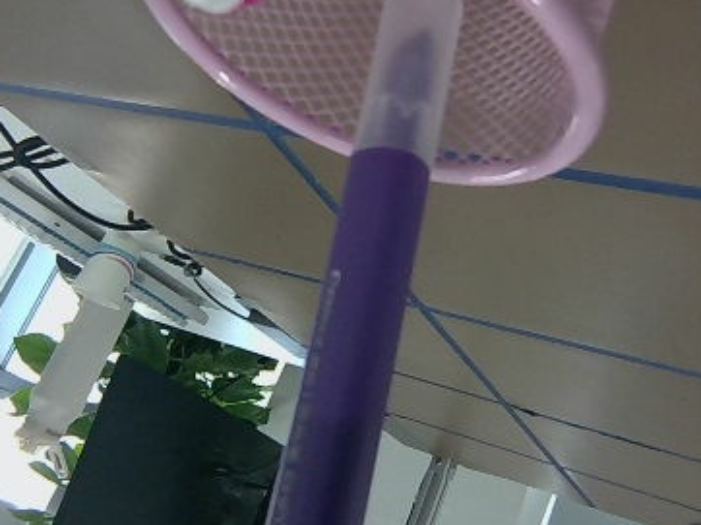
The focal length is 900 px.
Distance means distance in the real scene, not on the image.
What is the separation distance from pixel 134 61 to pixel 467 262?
0.723ft

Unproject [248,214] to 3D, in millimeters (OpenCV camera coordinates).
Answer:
(-70, -33, 620)

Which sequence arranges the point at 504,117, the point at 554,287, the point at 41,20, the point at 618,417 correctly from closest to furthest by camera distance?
the point at 504,117 < the point at 41,20 < the point at 554,287 < the point at 618,417

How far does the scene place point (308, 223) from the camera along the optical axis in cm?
58.7

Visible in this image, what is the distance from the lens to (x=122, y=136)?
57.3 centimetres

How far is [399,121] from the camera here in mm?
143

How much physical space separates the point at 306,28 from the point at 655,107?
0.530ft

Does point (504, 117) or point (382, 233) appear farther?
point (504, 117)

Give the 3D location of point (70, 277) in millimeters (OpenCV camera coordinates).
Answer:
(-440, 24, 1435)

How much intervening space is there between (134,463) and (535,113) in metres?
0.962

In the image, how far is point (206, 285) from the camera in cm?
124.0

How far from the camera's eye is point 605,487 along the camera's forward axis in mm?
1052

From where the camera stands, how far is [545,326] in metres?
0.591

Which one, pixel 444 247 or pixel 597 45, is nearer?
pixel 597 45

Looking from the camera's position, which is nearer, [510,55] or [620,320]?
[510,55]

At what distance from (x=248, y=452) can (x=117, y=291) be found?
0.910 feet

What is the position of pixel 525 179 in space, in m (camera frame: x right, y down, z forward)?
(0.035, -0.017, 0.180)

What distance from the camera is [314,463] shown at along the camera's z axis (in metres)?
0.134

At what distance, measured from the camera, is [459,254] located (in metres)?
0.530

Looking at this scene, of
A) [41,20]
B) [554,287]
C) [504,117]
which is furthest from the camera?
[554,287]

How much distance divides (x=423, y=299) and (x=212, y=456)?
0.609m

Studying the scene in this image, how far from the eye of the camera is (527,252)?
1.590 ft

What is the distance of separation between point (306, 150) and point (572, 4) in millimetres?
348
